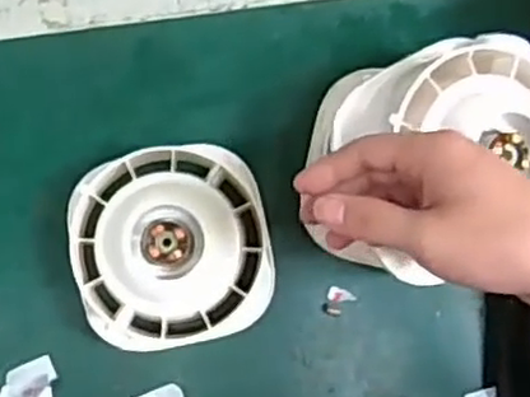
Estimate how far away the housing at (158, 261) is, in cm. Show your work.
Edges: (68, 249), (273, 249)
True size ~ 14.2 cm
Size in pixels = 273 - 68 = 205 px
Focal length ~ 840 px
Depth = focal length * true size / size in pixels = 840 * 14.2 / 205 = 58.2 cm
